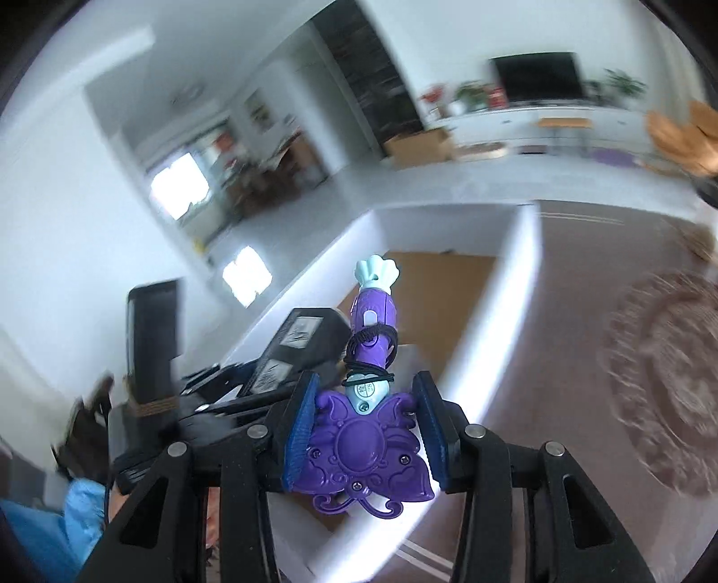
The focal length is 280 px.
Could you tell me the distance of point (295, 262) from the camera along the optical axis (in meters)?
2.22

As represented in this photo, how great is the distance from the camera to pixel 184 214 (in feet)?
12.67

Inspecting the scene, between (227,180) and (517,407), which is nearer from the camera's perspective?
(517,407)

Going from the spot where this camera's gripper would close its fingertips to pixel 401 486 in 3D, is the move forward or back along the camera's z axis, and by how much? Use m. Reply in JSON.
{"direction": "back", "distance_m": 0.042}

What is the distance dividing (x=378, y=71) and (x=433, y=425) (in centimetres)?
354.5

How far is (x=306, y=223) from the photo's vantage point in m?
2.86

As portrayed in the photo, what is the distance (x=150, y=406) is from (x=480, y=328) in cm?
22.9

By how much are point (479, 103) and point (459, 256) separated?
9.240 ft

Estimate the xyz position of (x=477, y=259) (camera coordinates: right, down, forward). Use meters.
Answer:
(0.174, -0.074, 0.393)

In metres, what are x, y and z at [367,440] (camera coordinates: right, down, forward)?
(0.001, 0.050, 0.097)

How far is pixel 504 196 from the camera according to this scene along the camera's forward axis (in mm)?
1576

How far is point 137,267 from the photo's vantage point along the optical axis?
1.51 m

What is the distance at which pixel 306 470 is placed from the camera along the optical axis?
92 mm

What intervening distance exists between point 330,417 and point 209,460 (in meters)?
0.05

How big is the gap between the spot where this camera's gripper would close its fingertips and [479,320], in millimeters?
129

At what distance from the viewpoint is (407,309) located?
39.0cm

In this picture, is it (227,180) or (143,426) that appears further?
(227,180)

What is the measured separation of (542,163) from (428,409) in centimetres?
252.5

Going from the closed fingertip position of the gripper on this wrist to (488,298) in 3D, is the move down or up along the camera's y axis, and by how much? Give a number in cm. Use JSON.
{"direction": "up", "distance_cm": 4.5}

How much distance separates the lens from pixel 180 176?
142.65 inches

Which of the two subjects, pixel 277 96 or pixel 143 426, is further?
pixel 277 96

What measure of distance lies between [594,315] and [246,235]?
4201 millimetres

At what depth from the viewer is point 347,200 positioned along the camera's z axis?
9.195ft

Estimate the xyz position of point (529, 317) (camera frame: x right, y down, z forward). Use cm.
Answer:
(20.9, 1.1, 30.5)

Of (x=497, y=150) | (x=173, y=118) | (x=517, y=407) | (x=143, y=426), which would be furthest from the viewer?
(x=173, y=118)

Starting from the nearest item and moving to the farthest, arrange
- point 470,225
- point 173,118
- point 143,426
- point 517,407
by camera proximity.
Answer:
1. point 143,426
2. point 517,407
3. point 470,225
4. point 173,118

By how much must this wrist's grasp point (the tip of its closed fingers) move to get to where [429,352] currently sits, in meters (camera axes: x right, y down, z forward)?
(0.077, 0.016, 0.193)
